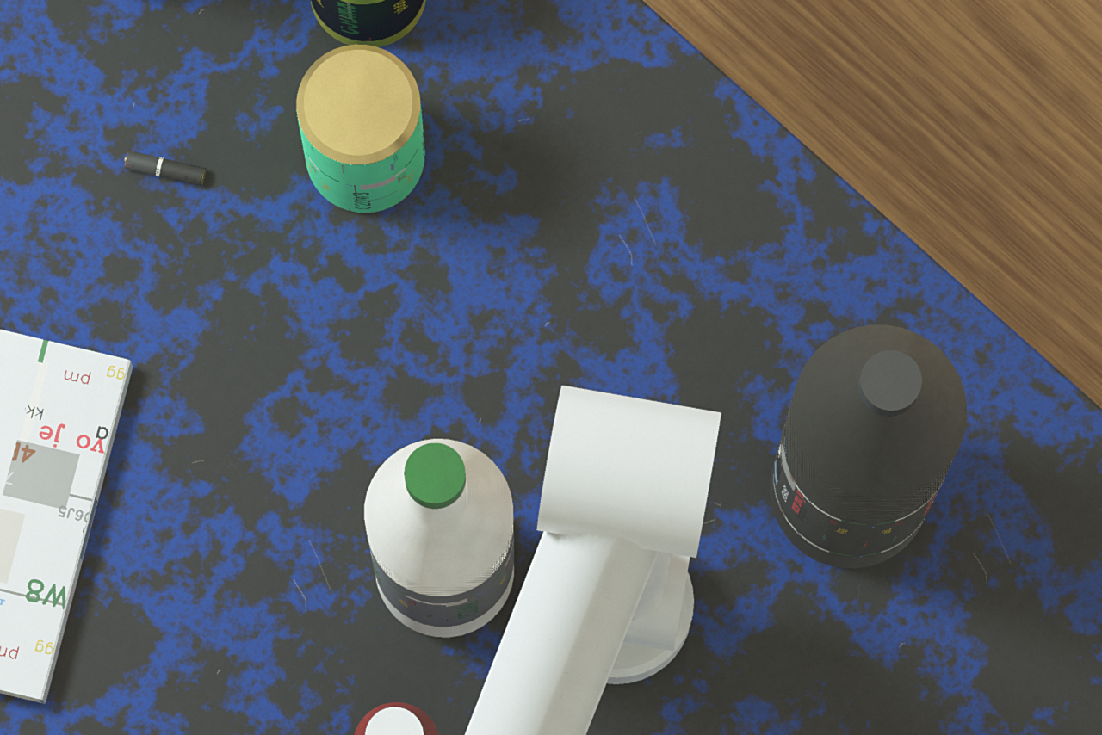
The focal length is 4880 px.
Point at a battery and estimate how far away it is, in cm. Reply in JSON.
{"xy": [164, 168], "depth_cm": 270.5}
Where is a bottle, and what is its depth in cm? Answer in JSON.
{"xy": [441, 537], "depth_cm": 244.5}
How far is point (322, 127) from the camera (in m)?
2.60
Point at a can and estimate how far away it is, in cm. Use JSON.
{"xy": [362, 127], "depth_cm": 259.5}
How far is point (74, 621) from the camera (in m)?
2.67
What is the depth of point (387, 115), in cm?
259.6
